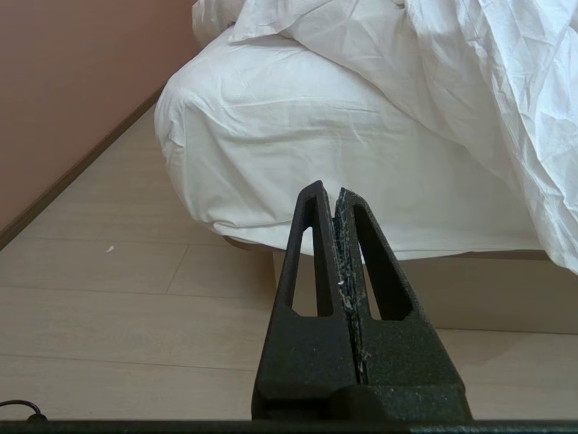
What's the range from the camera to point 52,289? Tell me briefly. The depth is 40.5 inches.
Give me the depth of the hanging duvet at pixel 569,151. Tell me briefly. Depth: 14.9 inches.
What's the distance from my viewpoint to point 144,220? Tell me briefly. It's 49.0 inches away.
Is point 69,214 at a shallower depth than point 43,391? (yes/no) No.
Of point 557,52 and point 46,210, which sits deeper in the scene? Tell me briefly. Point 46,210 is deeper.
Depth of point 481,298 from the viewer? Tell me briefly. It's roughly 30.3 inches from the lens.
